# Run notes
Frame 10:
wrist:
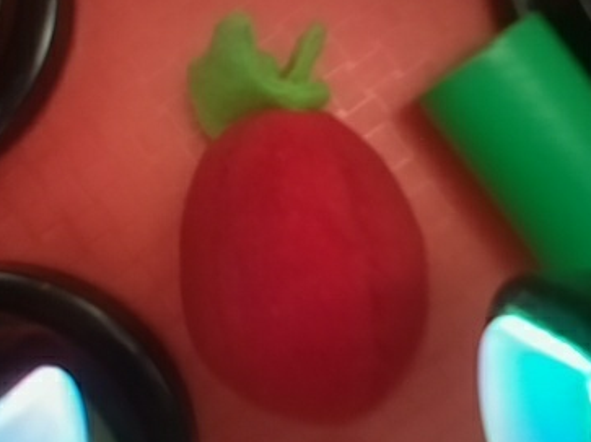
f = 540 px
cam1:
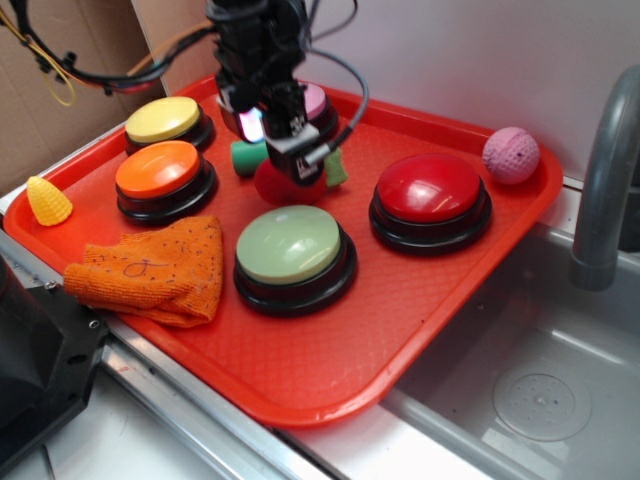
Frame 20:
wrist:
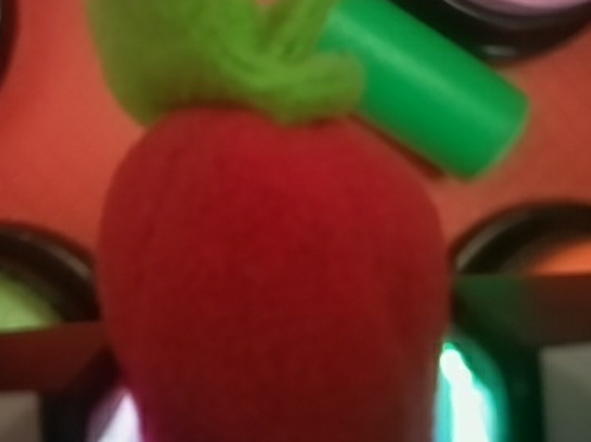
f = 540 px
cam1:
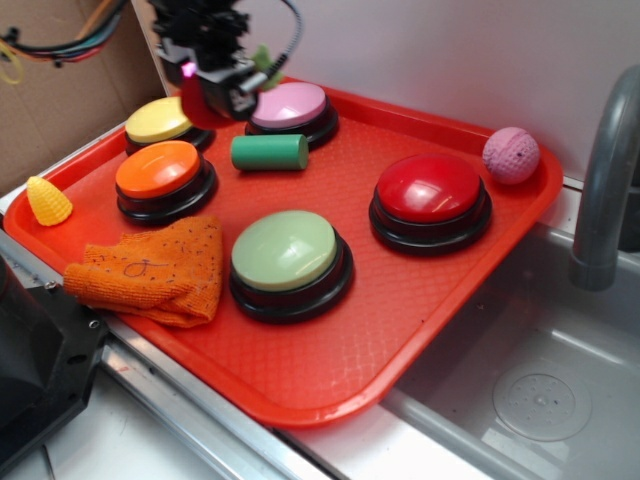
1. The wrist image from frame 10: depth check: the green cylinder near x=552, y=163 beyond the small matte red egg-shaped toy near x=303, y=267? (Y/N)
Y.
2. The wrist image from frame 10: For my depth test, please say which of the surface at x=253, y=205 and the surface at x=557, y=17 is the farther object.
The surface at x=557, y=17.
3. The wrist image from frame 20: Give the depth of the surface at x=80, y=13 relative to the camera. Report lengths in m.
0.150 m.
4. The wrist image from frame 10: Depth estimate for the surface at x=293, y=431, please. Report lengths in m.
0.126 m.
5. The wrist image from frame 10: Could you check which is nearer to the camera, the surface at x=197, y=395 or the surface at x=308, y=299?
The surface at x=308, y=299.
